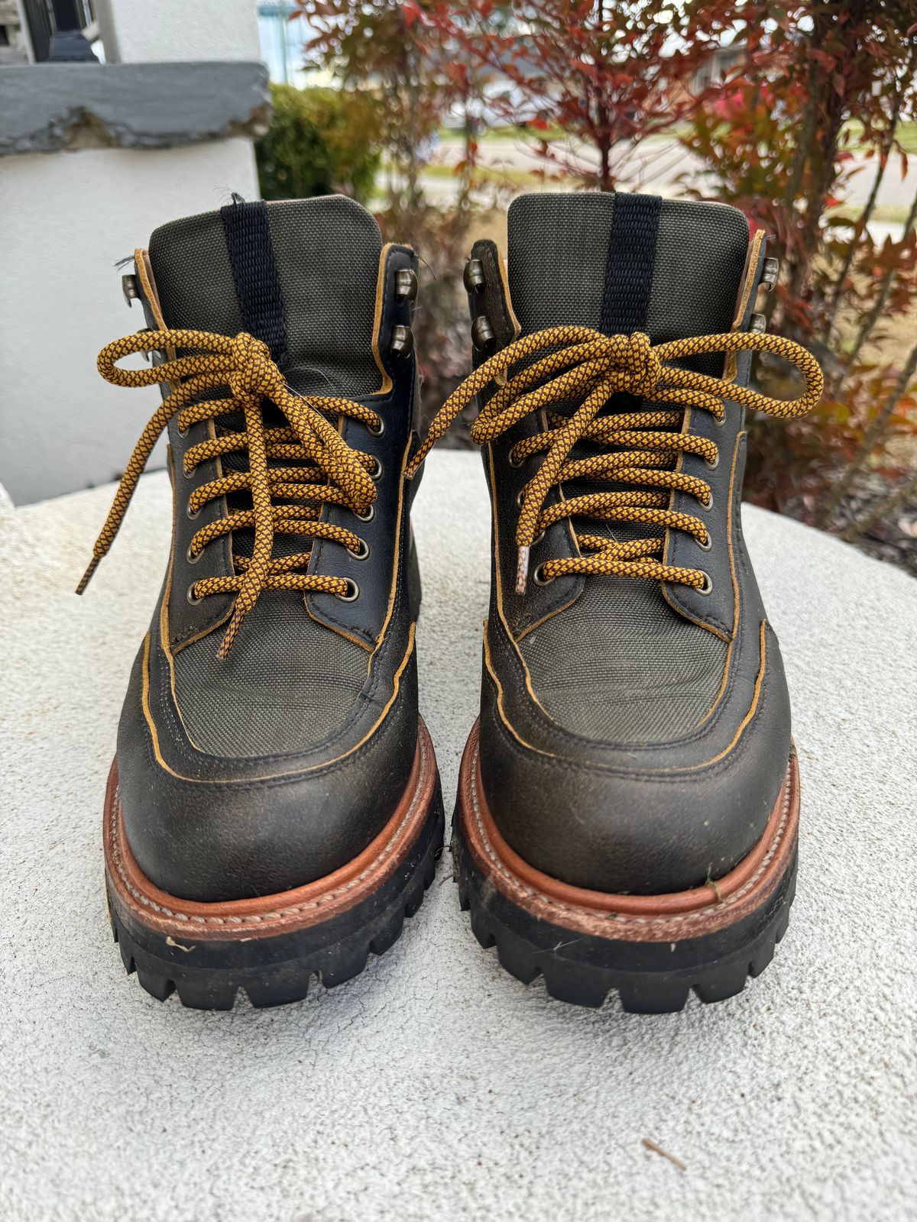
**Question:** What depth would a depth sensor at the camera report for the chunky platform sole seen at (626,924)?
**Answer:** Maybe 41.8 cm.

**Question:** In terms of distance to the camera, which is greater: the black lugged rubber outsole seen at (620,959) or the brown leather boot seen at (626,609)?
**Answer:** The brown leather boot is more distant.

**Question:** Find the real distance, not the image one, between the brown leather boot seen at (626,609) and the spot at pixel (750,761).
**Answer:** Around 7.6 cm.

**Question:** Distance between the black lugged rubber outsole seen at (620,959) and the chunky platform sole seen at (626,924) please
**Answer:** My estimate is 1.1 cm.

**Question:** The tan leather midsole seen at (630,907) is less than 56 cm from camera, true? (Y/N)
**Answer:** Y

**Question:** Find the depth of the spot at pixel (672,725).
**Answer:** I'd say 44.6 cm.

